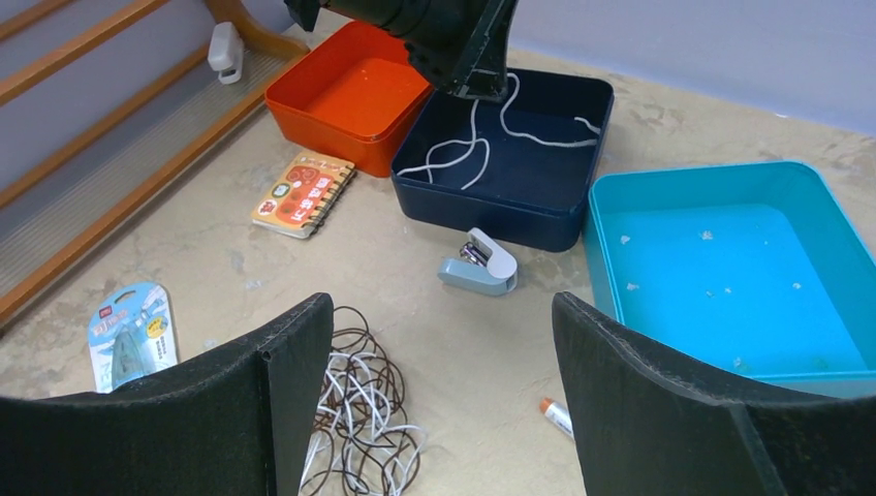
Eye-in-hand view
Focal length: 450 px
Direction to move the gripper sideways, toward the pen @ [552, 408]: right.
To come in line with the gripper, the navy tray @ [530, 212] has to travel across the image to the left.
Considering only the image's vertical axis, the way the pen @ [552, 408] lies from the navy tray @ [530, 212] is down.
